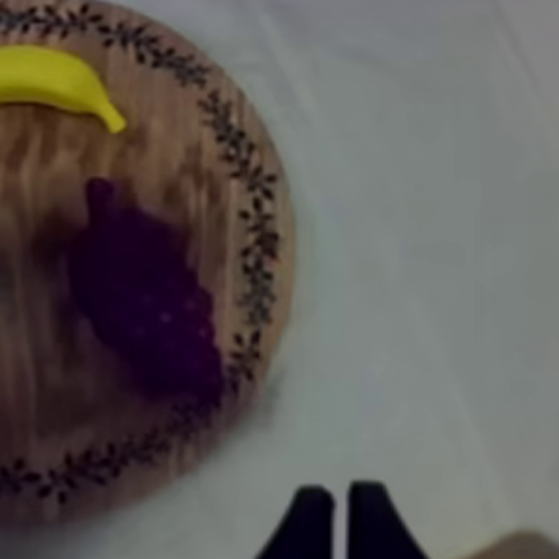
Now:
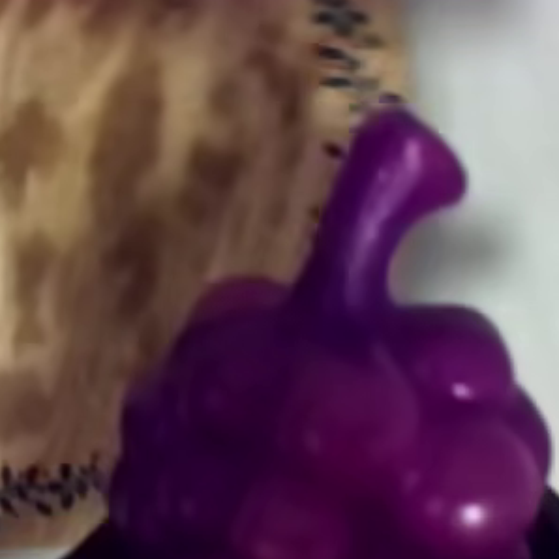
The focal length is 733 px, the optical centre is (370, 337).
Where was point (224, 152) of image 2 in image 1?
[178, 226]
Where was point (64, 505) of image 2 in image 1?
[114, 474]
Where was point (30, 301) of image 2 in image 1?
[70, 336]
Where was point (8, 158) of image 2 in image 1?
[43, 248]
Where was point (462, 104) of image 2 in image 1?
[311, 176]
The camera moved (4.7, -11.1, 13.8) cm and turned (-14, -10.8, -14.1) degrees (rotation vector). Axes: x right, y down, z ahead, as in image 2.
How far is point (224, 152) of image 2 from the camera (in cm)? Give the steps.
In image 1: (178, 226)
Lens distortion: too large to triangulate
Estimated depth ≈ 24.7 cm
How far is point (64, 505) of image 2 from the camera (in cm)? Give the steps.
In image 1: (114, 474)
Lens distortion: too large to triangulate
Estimated depth ≈ 25.3 cm
